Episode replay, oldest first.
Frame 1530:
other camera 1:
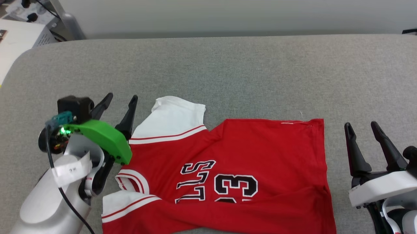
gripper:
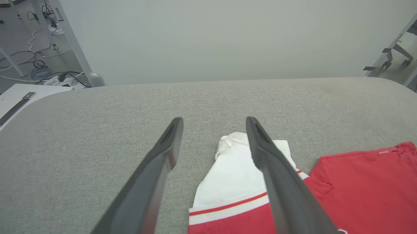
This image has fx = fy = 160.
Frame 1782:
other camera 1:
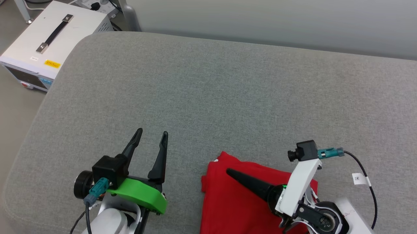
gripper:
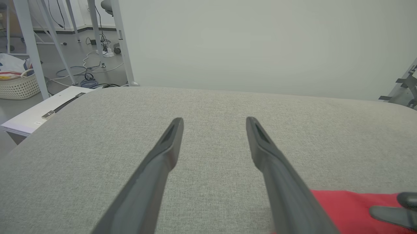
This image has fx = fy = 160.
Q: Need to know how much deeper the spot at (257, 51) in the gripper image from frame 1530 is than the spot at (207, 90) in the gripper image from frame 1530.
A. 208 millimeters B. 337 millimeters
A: A
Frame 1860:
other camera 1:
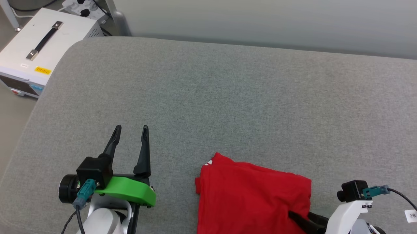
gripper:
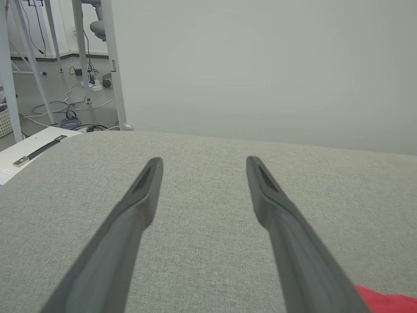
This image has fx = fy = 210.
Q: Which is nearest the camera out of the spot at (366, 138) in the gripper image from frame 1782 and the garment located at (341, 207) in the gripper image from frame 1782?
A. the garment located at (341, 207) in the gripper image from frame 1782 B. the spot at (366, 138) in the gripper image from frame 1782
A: A
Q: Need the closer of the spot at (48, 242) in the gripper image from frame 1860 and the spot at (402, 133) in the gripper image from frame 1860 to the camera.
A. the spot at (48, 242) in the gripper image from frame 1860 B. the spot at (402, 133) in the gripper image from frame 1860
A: A
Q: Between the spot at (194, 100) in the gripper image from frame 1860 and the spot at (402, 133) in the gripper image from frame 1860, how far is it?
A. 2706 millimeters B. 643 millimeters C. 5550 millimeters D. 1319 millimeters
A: B
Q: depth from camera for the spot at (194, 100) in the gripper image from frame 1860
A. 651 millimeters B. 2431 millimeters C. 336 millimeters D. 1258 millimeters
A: A
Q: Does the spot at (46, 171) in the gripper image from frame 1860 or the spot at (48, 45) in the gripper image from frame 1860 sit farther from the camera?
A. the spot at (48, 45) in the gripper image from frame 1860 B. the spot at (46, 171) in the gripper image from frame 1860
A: A
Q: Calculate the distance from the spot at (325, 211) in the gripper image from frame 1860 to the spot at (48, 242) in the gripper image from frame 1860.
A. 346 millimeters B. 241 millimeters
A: A
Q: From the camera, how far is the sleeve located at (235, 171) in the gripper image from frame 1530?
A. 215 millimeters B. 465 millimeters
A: A
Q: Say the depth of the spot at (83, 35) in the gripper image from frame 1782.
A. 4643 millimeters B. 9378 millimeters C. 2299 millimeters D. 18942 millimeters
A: C
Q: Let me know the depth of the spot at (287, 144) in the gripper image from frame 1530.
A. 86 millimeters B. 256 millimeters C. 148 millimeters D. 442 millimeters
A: B
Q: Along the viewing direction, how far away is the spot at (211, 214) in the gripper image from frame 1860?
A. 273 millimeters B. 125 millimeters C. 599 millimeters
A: A
